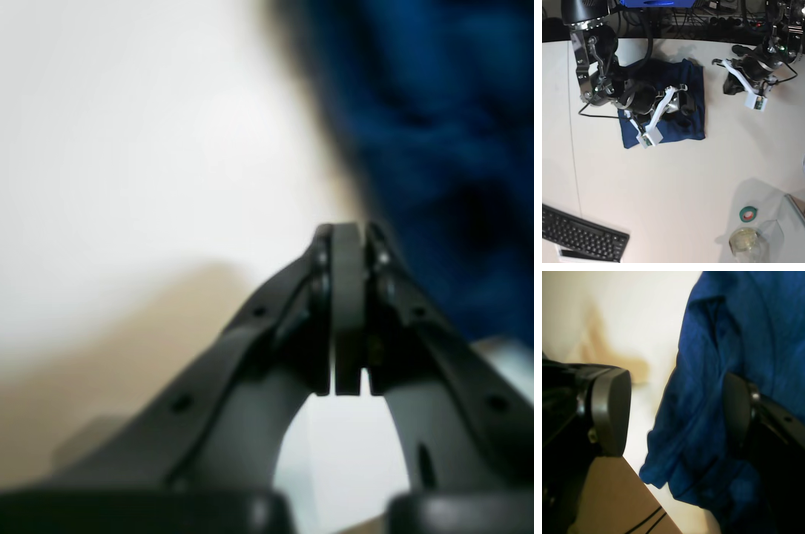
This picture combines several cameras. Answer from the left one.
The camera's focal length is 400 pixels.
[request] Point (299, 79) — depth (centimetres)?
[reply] 16.2 centimetres.
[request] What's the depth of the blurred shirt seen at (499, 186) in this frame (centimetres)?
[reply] 16.6 centimetres.
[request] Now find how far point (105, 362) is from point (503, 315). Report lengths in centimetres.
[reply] 16.7 centimetres.
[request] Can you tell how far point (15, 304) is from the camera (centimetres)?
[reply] 15.8 centimetres.
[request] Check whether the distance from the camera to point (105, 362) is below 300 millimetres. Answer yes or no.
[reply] Yes.
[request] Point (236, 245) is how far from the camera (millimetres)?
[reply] 163 millimetres.
